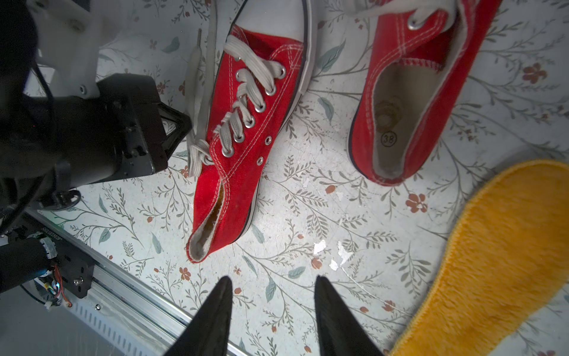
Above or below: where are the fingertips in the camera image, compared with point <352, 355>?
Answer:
In the camera image, the fingertips are above point <352, 355>.
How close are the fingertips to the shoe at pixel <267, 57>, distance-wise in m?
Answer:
It's 0.160 m.
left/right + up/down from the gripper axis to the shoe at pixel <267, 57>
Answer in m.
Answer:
Move 0.008 m to the left and 0.095 m up.
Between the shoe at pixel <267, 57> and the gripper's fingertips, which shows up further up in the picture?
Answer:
The shoe at pixel <267, 57> is further up in the picture.
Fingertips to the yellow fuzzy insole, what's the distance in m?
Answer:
Approximately 0.205 m.
